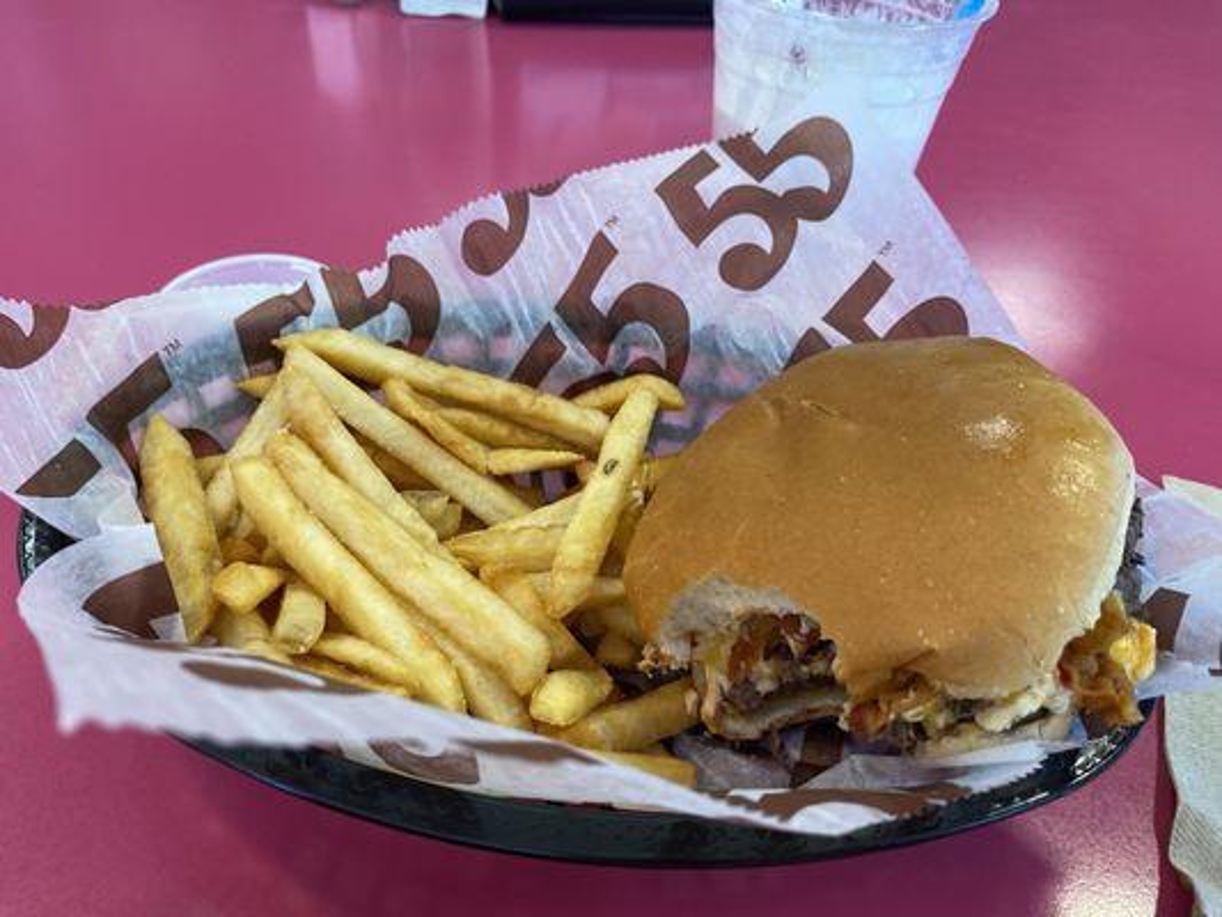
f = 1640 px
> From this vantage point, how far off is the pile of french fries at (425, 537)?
38.1 centimetres.
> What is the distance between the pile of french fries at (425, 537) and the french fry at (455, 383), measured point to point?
4.9 centimetres.
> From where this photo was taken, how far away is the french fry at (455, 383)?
41.2 centimetres.
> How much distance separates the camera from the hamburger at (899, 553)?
34.2 centimetres.
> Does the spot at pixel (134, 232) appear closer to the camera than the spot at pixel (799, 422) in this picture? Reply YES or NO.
NO.
